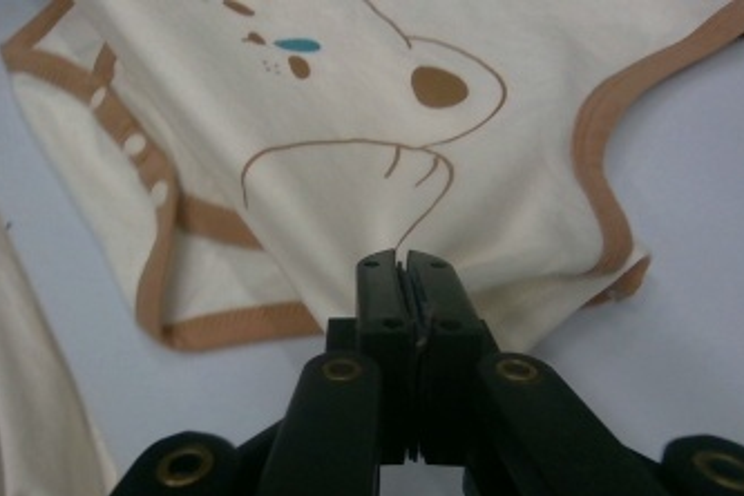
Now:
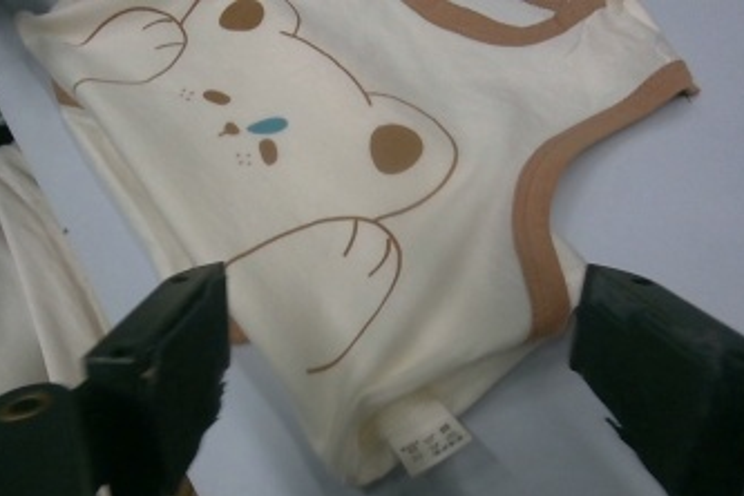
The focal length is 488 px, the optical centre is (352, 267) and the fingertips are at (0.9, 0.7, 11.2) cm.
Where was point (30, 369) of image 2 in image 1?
out of view
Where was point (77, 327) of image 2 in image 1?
[27, 332]
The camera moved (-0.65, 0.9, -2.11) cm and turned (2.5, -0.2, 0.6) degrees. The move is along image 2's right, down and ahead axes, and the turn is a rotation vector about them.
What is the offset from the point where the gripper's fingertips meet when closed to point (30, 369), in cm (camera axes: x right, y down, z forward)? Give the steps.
In image 1: out of view, so can't triangulate
Depth ≈ 18.8 cm
Right of the camera ≈ -12.6 cm
Down from the camera ≈ 4.0 cm
From the fingertips = (right, down, depth) - fingertips = (-12.6, 4.0, 18.8) - (0.9, 0.7, 11.2) = (-13.5, 3.3, 7.6) cm
Between the fingers? no
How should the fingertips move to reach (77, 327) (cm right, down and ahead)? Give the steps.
In image 1: (27, 332)
Lens distortion: small
Without the rotation = (27, 332) rotated by (-2.5, 0.2, -0.6) degrees = (28, 357)
Parallax in x = 28 - 77 = -49 px
Pixels from centre = 28 - 352 = -324 px
Depth = (focal length · move right - pixels from centre · move ahead) / parallax = (488 · (-0.65) - (-324) · (-2.11)) / (-49) = (-317.2 - 683.64) / (-49) = -1000.84 / (-49) = 20.4 cm
Right of the camera = (x - centre x) · depth / focal length = (77 - 352) · 20.4 / 488 = -11.5 cm
Down from the camera = (y - centre y) · depth / focal length = (327 - 267) · 20.4 / 488 = 2.5 cm
From the fingertips = (right, down, depth) - fingertips = (-11.5, 2.5, 20.4) - (0.9, 0.7, 11.2) = (-12.4, 1.8, 9.2) cm
Between the fingers? no
